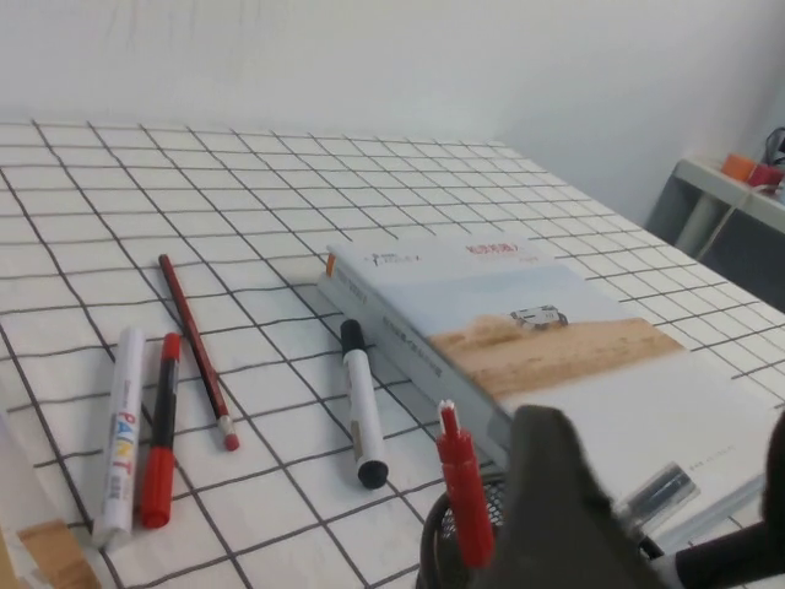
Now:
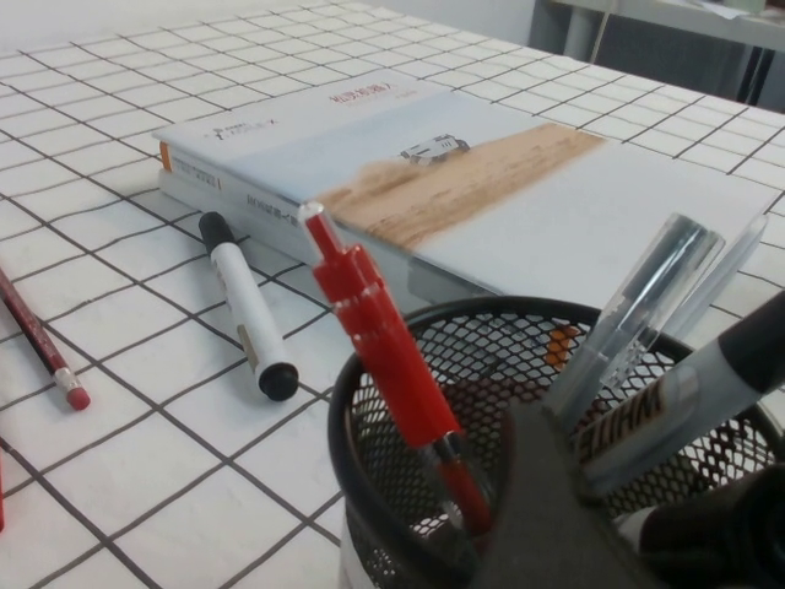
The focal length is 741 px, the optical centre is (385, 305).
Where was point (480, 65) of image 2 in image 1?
[599, 238]
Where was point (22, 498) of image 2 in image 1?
[181, 505]
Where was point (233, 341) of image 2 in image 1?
[345, 430]
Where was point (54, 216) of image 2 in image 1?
[237, 288]
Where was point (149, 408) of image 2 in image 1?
[276, 464]
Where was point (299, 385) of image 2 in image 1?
[386, 482]
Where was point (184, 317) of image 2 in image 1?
[314, 399]
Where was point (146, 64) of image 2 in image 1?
[326, 168]
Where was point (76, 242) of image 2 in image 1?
[249, 314]
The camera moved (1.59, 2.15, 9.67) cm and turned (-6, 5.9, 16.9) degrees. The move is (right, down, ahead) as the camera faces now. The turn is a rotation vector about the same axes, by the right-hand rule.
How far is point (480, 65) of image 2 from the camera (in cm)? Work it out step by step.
In image 1: (599, 238)
Lens distortion: small
Corrected for the turn = (599, 238) rotated by (6, -5.9, -16.9) degrees = (483, 114)
Disparity in y = 114 − 65 = 49 px
Pixels from centre = 114 − 305 = -191 px
Depth = (focal length × move down − pixels from centre × move ahead) / disparity = (741 × 2.15 − (-191) × 9.67) / 49 = (1593.15 − (-1846.97)) / 49 = 3440.12 / 49 = 70.2 cm
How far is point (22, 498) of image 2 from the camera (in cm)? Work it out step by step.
In image 1: (181, 505)
Lens distortion: small
Corrected for the turn = (181, 505) rotated by (6, -5.9, -16.9) degrees = (161, 491)
Disparity in x = 161 − 22 = 139 px
Pixels from centre = 161 − 385 = -224 px
Depth = (focal length × move right − pixels from centre × move ahead) / disparity = (741 × 1.59 − (-224) × 9.67) / 139 = (1178.19 − (-2166.08)) / 139 = 3344.27 / 139 = 24.1 cm
